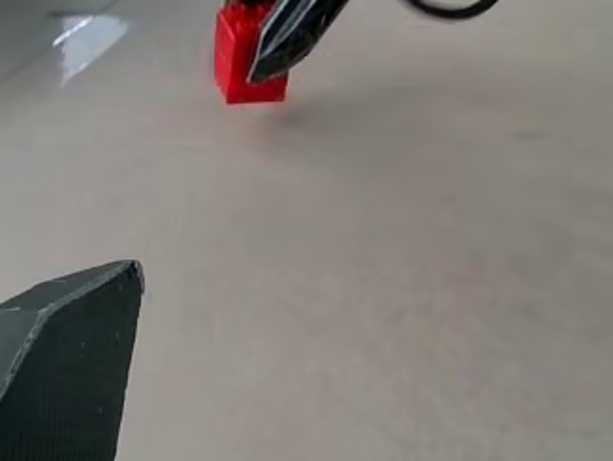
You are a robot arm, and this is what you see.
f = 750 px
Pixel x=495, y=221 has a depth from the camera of 32 centimetres.
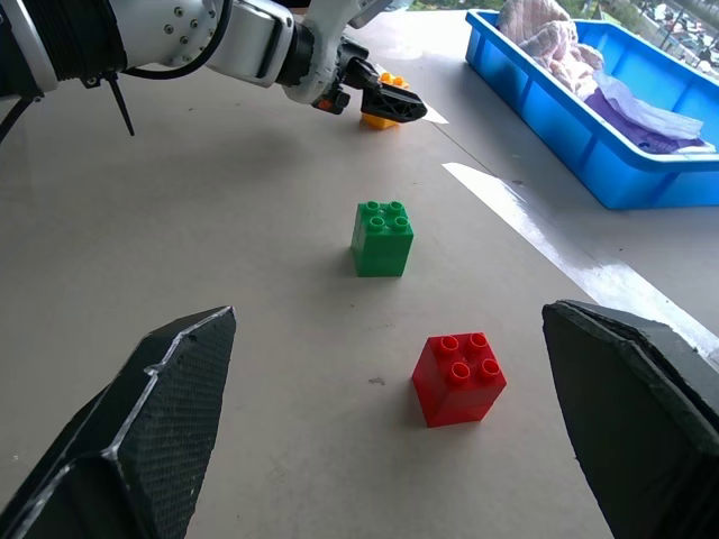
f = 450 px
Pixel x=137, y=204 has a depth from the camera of 31 centimetres.
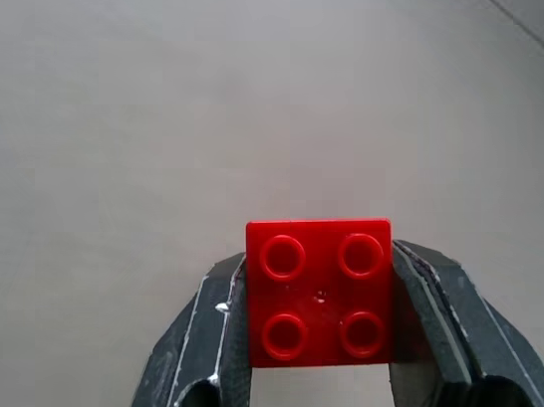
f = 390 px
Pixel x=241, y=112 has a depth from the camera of 14 centimetres.
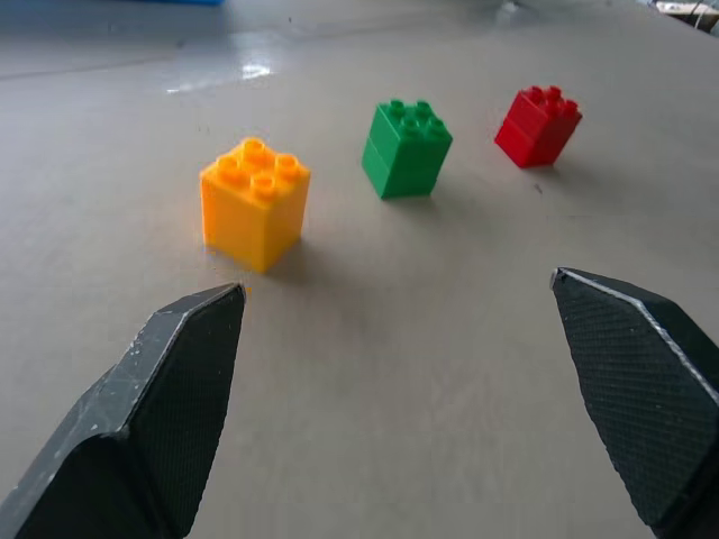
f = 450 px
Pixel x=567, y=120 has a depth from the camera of 26 centimetres.
